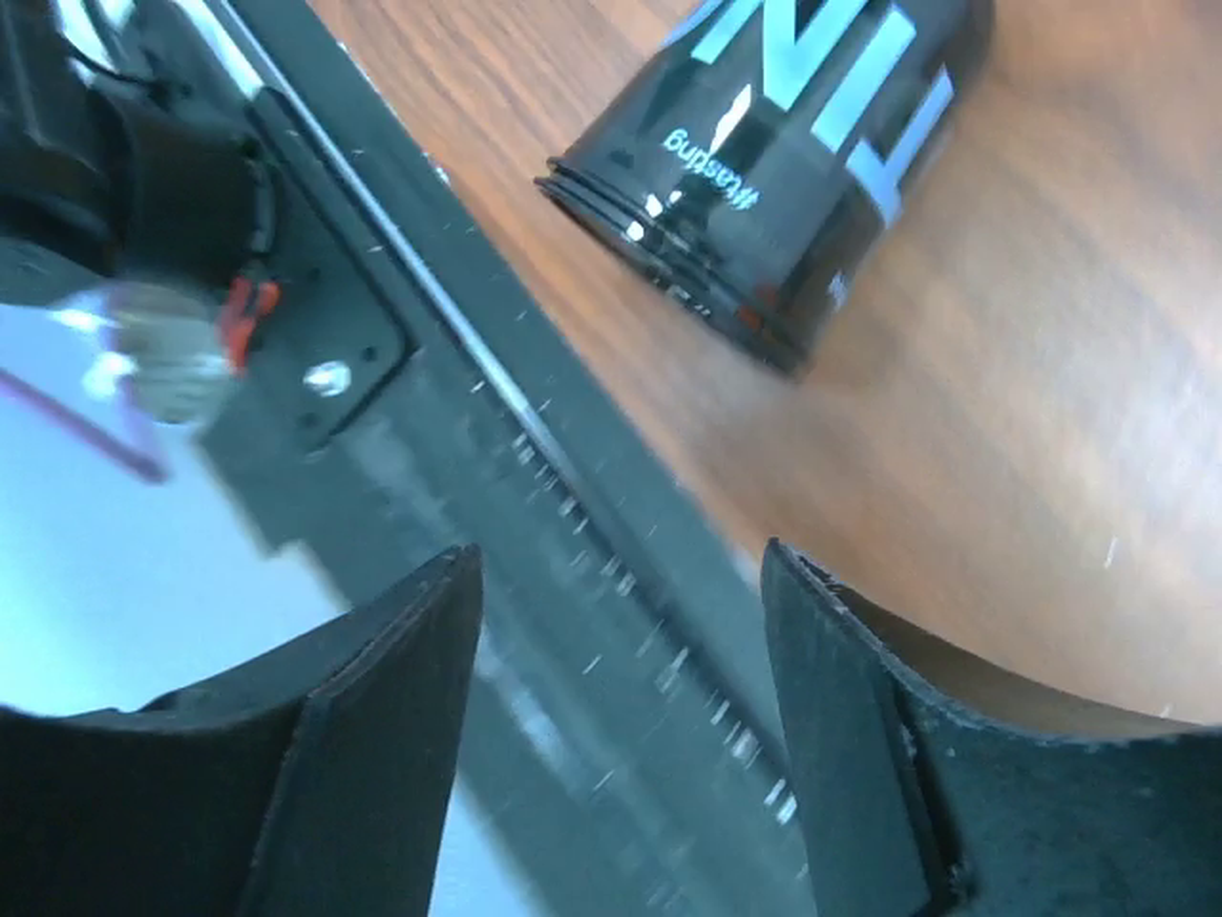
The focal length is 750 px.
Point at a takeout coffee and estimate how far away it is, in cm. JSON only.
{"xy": [802, 172], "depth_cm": 16.6}
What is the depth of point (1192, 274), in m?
0.197
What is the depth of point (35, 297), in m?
0.245
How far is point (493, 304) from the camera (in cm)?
27.7
